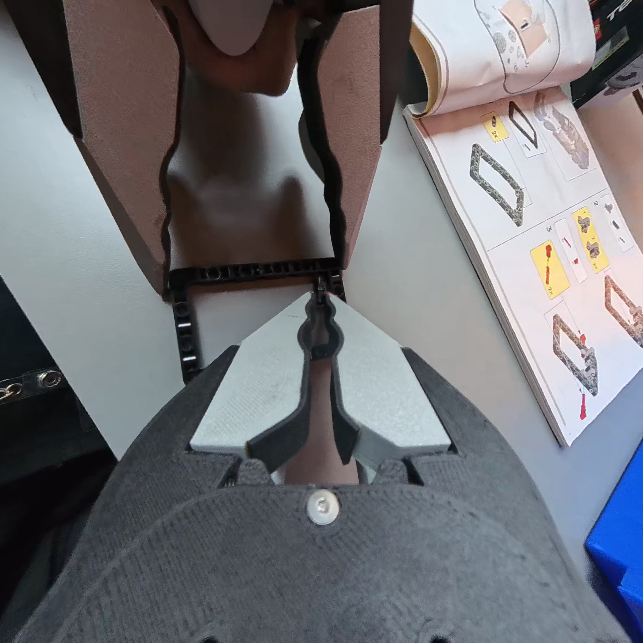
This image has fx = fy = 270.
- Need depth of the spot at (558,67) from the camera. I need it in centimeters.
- Around 21.3 centimetres
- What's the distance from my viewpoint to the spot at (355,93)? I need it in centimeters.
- Around 9.9 centimetres
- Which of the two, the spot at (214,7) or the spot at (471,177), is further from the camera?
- The spot at (471,177)
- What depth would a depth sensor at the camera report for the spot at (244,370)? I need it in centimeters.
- Around 8.5 centimetres
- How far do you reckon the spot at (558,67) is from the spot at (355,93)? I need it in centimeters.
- Around 23.9 centimetres
